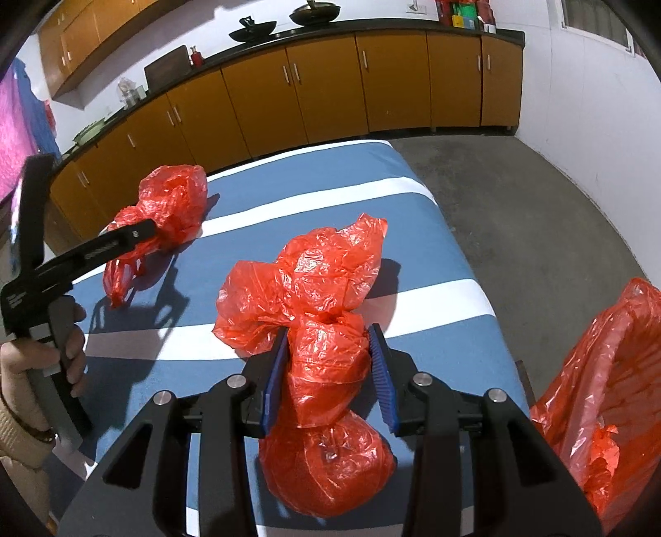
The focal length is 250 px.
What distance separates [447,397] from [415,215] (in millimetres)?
165

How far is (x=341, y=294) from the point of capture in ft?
0.366

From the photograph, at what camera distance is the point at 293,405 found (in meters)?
0.085

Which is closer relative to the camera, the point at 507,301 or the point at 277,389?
the point at 277,389

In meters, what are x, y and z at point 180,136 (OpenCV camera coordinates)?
(-0.961, -0.849, 1.261)

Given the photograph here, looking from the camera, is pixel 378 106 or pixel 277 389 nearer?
pixel 277 389

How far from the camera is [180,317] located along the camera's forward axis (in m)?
0.175

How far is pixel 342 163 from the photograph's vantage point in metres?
0.282

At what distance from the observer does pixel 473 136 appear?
139.0cm

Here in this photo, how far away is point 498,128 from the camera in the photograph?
4.619ft

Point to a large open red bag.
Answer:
(611, 392)

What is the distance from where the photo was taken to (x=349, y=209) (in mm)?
220

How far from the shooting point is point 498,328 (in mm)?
129

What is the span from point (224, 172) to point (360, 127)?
131.6 cm

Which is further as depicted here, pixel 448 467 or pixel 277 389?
pixel 277 389

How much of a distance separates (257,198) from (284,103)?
131.8 cm

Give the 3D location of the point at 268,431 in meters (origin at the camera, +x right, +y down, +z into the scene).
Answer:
(-0.018, 0.048, 0.062)

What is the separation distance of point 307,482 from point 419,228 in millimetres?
181
